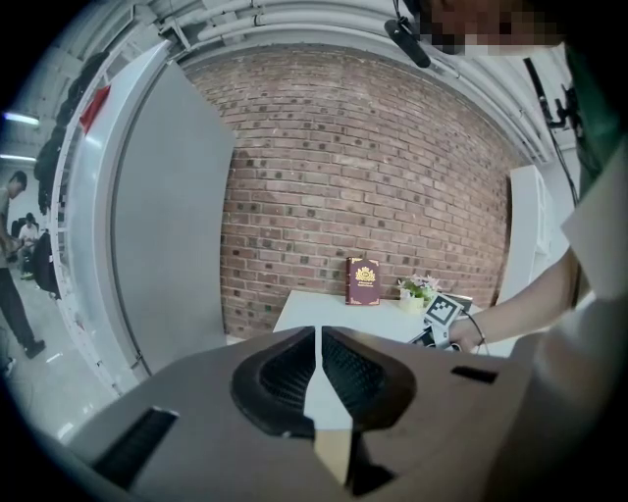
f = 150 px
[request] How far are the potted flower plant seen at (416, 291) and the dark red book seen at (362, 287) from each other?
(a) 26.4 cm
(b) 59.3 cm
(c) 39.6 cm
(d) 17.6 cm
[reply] (a) 26.4 cm
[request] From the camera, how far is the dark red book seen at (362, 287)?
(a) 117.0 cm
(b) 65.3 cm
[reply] (b) 65.3 cm
